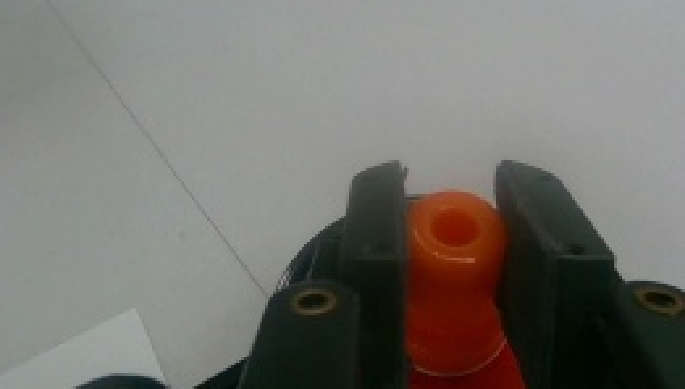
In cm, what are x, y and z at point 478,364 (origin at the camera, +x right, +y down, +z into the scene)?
(2.3, 2.9, 9.6)

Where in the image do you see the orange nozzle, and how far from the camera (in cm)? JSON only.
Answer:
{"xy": [455, 261], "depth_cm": 9.0}

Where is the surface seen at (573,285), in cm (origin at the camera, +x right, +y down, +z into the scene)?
(2.9, 1.1, 7.0)

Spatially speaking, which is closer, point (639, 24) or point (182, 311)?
point (182, 311)

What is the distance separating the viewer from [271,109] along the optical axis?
190mm

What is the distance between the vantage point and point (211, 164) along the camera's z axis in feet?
0.58

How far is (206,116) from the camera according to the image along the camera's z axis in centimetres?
19.0

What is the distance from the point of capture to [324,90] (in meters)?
0.19

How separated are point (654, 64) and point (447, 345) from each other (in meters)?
0.15

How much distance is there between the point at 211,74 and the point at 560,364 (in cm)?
16.4

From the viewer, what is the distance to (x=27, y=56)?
0.725 feet

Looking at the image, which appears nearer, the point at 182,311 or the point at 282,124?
the point at 182,311

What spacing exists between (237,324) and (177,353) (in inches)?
0.57

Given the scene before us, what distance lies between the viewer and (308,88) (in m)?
0.20

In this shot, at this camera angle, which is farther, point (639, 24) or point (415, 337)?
point (639, 24)

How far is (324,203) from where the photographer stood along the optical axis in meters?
0.16

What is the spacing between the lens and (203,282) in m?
0.15

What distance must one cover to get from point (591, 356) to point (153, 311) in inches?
4.17
